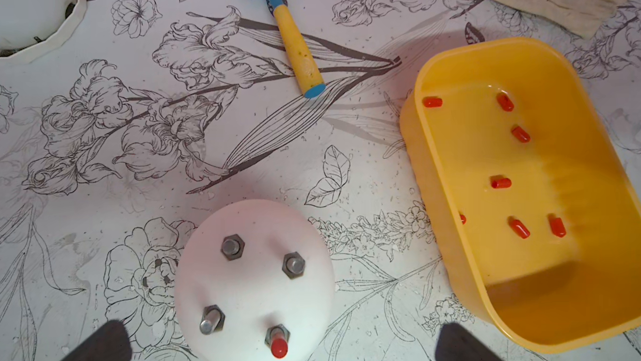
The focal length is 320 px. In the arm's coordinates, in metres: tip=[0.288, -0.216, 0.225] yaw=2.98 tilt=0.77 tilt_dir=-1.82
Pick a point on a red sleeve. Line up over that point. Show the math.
Red sleeve: pixel (278, 346)
Spot straight below the gripper: (271, 304)
Error right in the image ≈ 0.003 m
Error up in the image ≈ -0.018 m
Image right, in the arm's axes = (cos(yaw), sin(yaw)) = (cos(2.98), sin(2.98)) = (-0.987, 0.161)
Image up, in the arm's axes = (-sin(yaw), cos(yaw)) = (-0.161, -0.987)
Move = error right * image right + error up * image up = 0.003 * (-0.987, 0.161) + (-0.018) * (-0.161, -0.987) = (0.000, 0.018) m
New position = tip + move = (0.288, -0.216) + (0.000, 0.018) = (0.288, -0.198) m
Distance to move = sqrt(0.000^2 + 0.018^2) = 0.018 m
Lined up to begin with (within 0.02 m)? 0.018 < 0.02, so yes
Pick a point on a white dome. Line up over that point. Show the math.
White dome: pixel (254, 290)
Spot straight below the gripper: (271, 304)
Error right in the image ≈ -0.010 m
Error up in the image ≈ 0.007 m
Image right, in the arm's axes = (cos(yaw), sin(yaw)) = (cos(2.98), sin(2.98)) = (-0.987, 0.161)
Image up, in the arm's axes = (-sin(yaw), cos(yaw)) = (-0.161, -0.987)
Move = error right * image right + error up * image up = -0.010 * (-0.987, 0.161) + 0.007 * (-0.161, -0.987) = (0.009, -0.009) m
New position = tip + move = (0.288, -0.216) + (0.009, -0.009) = (0.297, -0.225) m
Distance to move = sqrt(0.009^2 + (-0.009)^2) = 0.013 m
Lined up to begin with (within 0.02 m)? 0.013 < 0.02, so yes
